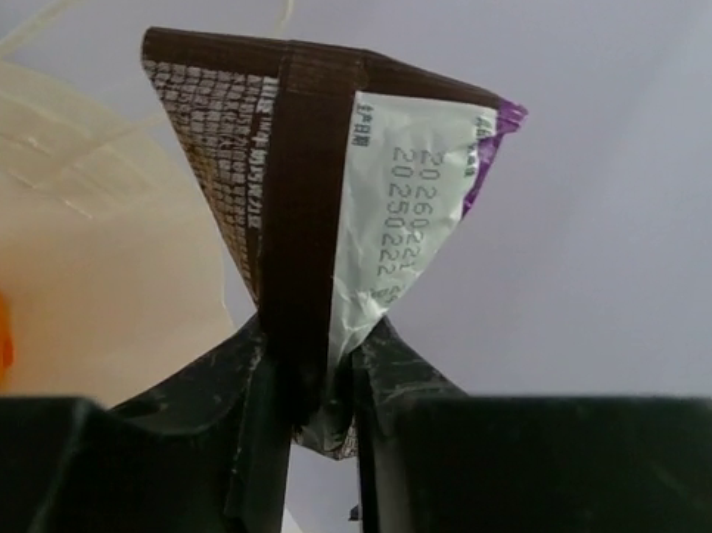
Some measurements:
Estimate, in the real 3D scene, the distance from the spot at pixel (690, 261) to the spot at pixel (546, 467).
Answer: 26.7 inches.
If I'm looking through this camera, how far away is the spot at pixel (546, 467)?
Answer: 1.3 inches.
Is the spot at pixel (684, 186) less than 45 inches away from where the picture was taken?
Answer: Yes.
